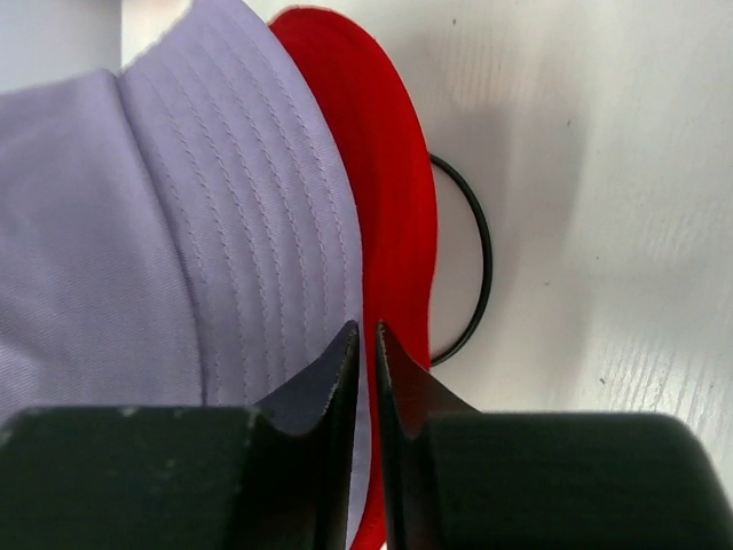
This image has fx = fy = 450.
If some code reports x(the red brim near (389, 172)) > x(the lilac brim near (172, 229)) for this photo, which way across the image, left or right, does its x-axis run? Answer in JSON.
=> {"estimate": "right"}
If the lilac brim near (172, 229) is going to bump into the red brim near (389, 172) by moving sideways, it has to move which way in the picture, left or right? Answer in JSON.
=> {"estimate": "right"}
